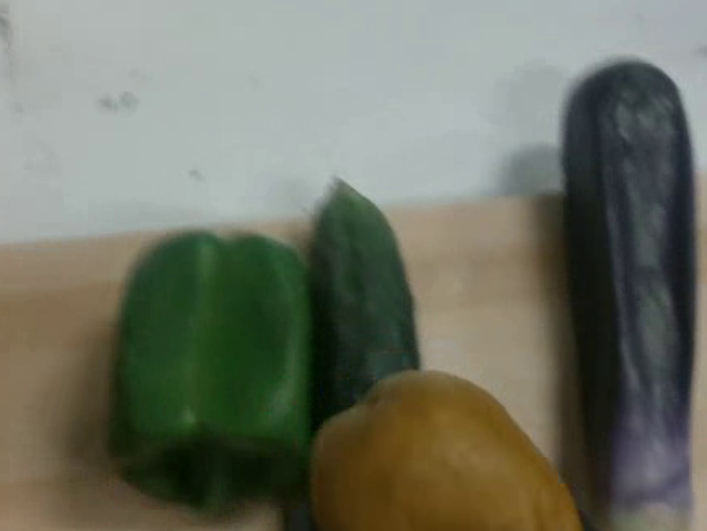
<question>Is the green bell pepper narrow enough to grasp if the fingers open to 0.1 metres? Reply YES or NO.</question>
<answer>YES.</answer>
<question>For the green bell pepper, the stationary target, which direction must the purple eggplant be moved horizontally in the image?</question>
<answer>Left.</answer>
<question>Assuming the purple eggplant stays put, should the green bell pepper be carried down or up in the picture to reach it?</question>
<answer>Up.</answer>
